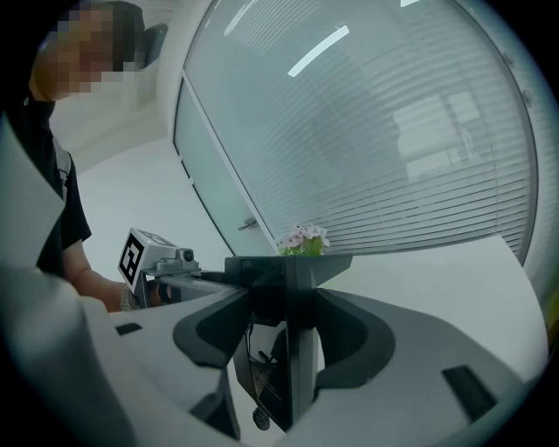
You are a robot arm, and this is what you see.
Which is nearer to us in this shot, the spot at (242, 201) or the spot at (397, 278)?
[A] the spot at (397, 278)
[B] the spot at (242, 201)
[A]
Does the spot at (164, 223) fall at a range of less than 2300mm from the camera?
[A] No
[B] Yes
[B]
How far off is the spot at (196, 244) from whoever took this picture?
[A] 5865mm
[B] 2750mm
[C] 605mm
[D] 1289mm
[D]
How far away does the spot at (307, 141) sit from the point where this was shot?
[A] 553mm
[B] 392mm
[B]
